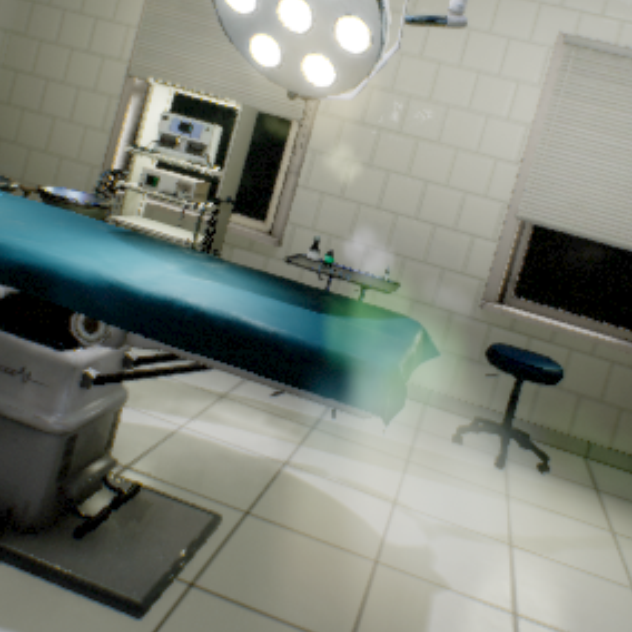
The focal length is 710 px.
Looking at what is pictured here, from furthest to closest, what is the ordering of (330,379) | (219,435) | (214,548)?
(219,435), (214,548), (330,379)

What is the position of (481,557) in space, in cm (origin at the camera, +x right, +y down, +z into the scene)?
(66, 91, 293)

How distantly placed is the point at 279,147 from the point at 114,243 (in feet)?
8.41

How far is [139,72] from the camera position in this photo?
4.68 m

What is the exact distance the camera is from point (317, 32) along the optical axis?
2.19 metres

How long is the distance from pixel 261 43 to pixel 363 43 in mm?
392

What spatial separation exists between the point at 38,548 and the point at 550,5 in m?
3.82

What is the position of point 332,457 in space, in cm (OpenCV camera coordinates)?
(9, 62, 347)

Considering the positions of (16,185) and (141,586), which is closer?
(141,586)

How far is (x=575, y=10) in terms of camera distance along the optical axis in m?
3.99

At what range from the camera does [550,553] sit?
10.2 feet

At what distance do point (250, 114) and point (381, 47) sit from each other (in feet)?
7.20

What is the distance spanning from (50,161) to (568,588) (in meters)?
4.12

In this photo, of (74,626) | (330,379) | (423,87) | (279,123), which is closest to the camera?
(330,379)

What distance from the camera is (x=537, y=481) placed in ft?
12.6

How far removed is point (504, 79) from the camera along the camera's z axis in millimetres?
4161

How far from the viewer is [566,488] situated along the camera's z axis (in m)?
3.86

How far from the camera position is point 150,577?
2241mm

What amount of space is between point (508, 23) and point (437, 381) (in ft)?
7.48

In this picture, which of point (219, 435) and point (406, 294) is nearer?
point (219, 435)

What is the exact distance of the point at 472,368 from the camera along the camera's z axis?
451 centimetres

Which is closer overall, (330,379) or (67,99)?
(330,379)

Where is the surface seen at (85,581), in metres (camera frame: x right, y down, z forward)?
(-0.63, 0.71, 2.15)
